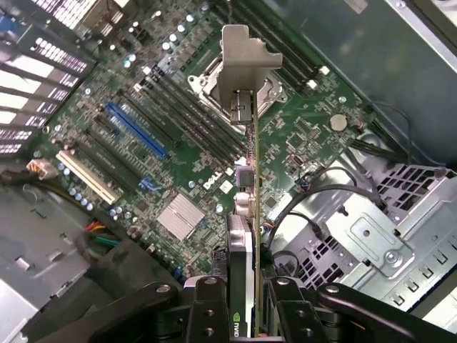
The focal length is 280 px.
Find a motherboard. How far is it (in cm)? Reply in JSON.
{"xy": [143, 146], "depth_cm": 33.7}
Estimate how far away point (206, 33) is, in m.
0.32
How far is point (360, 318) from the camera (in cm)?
8.8
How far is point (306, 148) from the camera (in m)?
0.34
